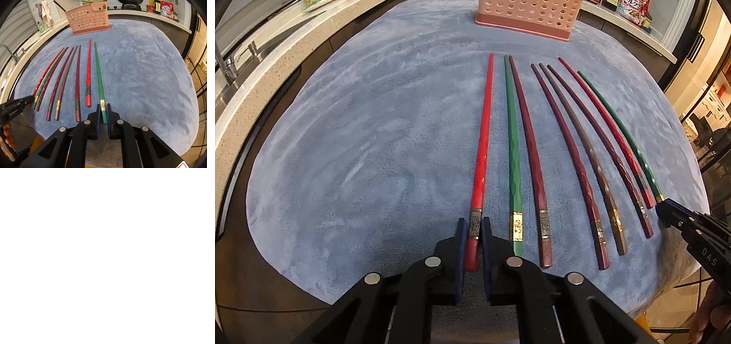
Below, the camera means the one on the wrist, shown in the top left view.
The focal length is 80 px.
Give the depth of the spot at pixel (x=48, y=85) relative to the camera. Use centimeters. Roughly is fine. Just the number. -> 17
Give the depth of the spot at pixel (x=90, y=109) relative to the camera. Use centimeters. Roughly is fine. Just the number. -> 13
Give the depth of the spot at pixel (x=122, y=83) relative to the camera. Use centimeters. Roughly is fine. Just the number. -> 14
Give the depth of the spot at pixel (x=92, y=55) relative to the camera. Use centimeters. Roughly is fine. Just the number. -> 20
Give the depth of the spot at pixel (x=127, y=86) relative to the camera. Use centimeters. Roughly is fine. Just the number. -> 14
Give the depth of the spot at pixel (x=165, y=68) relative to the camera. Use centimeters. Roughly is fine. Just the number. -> 15
